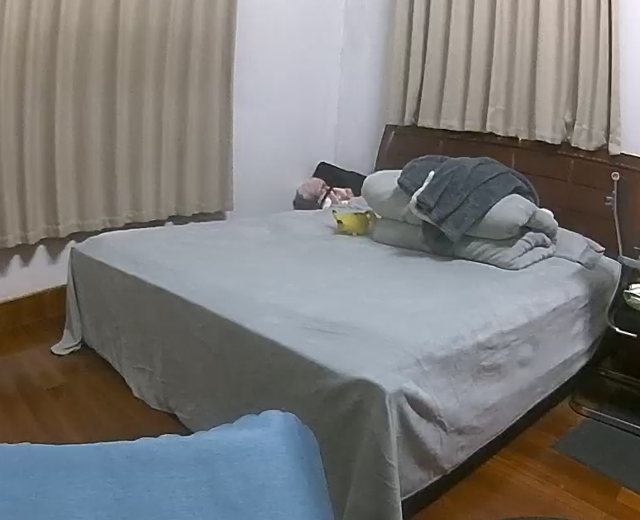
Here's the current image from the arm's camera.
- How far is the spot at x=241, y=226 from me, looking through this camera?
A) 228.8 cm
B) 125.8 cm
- A
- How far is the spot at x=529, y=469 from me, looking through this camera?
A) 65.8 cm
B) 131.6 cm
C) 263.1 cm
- B
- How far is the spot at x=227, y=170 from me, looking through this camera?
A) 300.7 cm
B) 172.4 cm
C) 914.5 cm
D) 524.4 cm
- A
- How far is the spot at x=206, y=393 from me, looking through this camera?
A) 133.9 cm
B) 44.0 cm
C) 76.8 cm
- A
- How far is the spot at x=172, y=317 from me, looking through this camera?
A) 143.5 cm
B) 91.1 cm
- A
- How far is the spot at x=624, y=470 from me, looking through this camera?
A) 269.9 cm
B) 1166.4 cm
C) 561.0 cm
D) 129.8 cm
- D
